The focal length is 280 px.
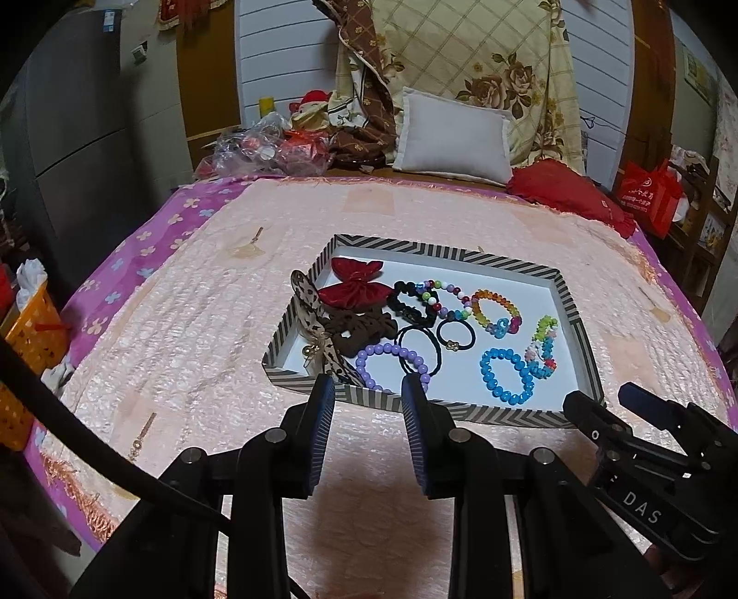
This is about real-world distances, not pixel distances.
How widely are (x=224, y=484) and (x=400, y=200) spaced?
0.58 meters

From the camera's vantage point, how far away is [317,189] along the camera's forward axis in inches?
24.01

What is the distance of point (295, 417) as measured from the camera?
0.09 metres

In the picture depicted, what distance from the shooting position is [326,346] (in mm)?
266

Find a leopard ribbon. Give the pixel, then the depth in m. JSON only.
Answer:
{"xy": [318, 322], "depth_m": 0.280}

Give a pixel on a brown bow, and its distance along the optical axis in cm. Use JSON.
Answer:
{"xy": [365, 329], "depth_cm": 27.5}

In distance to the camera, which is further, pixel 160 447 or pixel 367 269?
pixel 367 269

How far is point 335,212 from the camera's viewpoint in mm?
519

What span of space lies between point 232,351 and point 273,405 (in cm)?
8.6

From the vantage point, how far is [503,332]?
29.5 cm

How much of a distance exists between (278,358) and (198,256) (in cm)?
29.8

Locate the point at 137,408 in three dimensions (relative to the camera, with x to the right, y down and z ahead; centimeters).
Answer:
(-25.4, 10.9, 21.9)

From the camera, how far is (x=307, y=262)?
40.1 cm

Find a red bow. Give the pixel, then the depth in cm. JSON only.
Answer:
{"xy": [353, 281], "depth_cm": 33.5}

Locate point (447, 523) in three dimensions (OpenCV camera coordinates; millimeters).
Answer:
(59, 164, 166)

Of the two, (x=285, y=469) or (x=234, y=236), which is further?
(x=234, y=236)

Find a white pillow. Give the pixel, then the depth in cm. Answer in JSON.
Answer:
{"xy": [455, 136], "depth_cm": 79.2}

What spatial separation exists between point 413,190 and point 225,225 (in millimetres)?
413

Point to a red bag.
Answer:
[651,193]

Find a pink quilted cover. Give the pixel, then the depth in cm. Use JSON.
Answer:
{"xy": [208, 299], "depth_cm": 34.5}

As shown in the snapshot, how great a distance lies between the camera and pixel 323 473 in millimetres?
198

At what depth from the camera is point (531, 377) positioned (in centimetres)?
25.5

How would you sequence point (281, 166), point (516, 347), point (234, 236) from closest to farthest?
point (516, 347)
point (234, 236)
point (281, 166)
